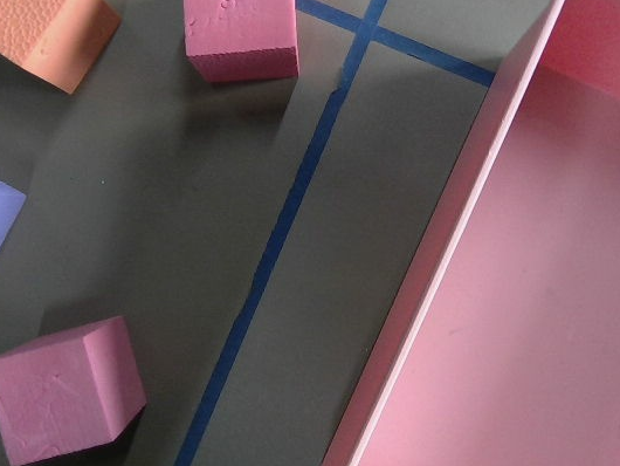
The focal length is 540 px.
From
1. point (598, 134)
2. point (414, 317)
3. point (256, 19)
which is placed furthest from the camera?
point (598, 134)

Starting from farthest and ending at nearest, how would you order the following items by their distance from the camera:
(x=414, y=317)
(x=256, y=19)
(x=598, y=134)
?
(x=598, y=134) → (x=256, y=19) → (x=414, y=317)

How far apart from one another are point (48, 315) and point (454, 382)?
10.35 inches

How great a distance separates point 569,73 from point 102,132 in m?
0.298

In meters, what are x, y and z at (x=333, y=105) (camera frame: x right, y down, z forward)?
(0.015, -0.081, 0.343)

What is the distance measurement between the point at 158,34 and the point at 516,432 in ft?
1.116

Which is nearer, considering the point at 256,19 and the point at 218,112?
the point at 256,19

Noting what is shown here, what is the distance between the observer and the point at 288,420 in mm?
349

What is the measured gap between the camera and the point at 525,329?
34.3 centimetres

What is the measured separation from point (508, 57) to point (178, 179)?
0.712 feet

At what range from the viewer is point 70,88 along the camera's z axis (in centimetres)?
33.8

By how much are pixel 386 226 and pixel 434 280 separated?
0.105 m

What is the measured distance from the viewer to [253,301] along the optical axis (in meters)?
0.347

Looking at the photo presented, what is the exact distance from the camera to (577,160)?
340mm

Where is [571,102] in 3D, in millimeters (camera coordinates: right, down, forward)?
(165, -82, 339)

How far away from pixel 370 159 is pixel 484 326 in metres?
0.127

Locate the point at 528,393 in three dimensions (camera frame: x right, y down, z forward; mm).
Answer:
(137, 101, 344)

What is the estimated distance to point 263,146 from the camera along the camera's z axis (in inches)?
13.55

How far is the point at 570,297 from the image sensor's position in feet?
1.122

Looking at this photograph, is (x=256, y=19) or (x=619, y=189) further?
(x=619, y=189)

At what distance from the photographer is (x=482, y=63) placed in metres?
0.341

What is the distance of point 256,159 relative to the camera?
344 mm

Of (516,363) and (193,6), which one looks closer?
(193,6)
